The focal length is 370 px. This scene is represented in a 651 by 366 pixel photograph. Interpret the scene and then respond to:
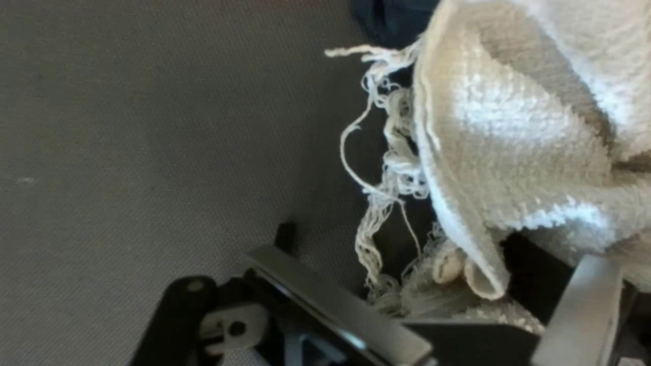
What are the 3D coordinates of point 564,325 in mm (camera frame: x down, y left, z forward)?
(32, -54, 85)

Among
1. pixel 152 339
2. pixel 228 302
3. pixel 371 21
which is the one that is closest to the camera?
pixel 152 339

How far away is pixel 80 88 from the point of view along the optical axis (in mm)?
147

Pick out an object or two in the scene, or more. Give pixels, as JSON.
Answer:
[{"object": "cream garment", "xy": [519, 143]}]

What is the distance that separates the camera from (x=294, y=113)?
0.498 ft

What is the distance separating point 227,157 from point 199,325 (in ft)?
0.271

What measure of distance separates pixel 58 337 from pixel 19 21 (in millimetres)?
135

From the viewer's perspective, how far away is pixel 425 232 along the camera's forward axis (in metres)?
0.160

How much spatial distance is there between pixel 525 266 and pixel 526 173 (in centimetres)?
3.1

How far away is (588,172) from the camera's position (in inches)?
4.50

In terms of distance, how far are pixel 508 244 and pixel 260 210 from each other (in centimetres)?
9.7

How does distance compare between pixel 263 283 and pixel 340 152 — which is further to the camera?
pixel 340 152

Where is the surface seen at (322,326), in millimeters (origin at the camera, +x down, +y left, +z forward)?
(32, 1, 84)

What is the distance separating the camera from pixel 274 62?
0.147m

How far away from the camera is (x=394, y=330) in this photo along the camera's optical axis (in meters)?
0.079

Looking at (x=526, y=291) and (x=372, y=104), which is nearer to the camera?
(x=526, y=291)

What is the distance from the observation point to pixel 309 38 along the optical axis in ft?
0.476

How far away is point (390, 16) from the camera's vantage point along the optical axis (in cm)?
13.1
